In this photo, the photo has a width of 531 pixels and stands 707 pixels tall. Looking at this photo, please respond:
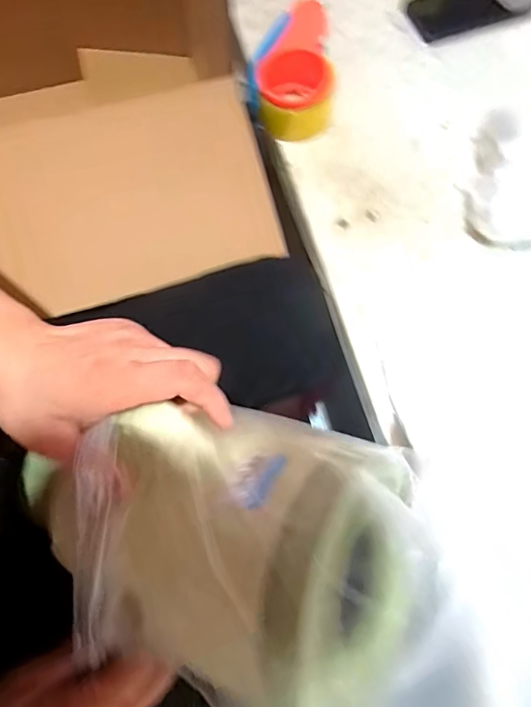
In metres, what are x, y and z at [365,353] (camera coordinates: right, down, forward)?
(0.096, 0.000, 0.454)

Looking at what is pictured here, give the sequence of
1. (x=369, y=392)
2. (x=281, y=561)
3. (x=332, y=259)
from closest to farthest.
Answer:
(x=281, y=561) → (x=369, y=392) → (x=332, y=259)

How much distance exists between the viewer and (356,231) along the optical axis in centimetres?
50.4

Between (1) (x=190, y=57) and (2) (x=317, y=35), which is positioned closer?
(2) (x=317, y=35)

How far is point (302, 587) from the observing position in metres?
0.201

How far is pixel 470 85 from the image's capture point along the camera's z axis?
56.6cm

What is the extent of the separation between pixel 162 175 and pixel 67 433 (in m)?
0.398

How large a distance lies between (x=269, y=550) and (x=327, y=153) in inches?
17.95

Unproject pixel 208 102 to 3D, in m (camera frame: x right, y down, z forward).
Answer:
(-0.062, -0.274, 0.499)

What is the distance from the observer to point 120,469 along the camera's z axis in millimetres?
261

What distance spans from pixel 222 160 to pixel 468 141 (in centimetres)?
28.8

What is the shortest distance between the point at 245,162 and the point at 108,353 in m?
0.370

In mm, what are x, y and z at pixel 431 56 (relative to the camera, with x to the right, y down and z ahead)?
(213, -382, 586)

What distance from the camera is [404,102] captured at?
54.7 centimetres

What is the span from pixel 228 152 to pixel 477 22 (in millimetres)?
382

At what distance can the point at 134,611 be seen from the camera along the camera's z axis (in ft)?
0.829

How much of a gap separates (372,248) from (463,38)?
1.129 feet

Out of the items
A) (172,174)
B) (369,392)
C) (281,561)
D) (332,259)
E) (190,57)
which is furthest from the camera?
(190,57)

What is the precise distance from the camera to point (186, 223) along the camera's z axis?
0.608 metres

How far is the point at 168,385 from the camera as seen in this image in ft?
0.848

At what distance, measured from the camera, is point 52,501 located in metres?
0.346

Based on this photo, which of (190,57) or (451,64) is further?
(190,57)

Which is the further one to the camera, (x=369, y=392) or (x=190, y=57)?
(x=190, y=57)
